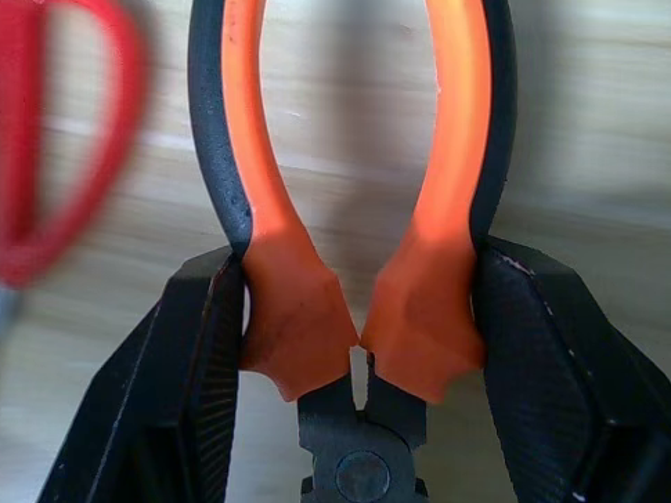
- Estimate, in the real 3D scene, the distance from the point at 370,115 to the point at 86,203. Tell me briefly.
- I'd say 72mm.
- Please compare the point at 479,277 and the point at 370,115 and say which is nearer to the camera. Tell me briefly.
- The point at 479,277 is closest.
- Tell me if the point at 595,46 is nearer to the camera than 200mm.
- yes
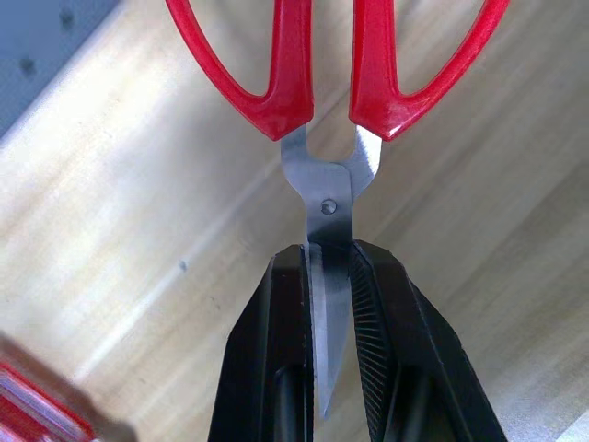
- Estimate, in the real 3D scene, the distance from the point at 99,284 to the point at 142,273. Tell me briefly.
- I'd say 20mm.
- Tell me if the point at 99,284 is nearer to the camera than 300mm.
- yes
